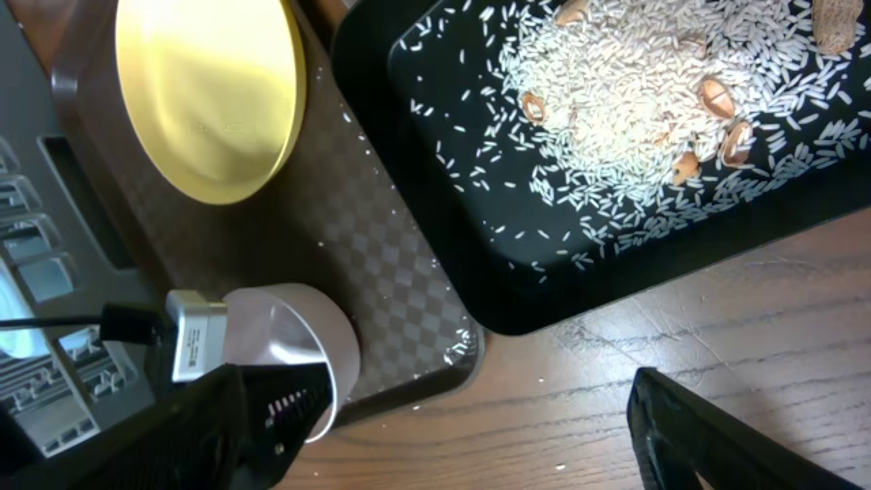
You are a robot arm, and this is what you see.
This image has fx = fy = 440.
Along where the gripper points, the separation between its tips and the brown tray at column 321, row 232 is 21.9 cm.
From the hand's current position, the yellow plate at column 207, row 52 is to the left.
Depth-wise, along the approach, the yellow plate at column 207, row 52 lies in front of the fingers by 27.4 cm.
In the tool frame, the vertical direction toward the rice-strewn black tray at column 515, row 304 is down.
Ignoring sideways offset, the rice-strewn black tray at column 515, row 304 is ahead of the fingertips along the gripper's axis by 14.3 cm.
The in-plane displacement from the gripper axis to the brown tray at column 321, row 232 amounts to 8.0 cm left and 5.3 cm down.
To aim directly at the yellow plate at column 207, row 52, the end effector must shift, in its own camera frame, up.
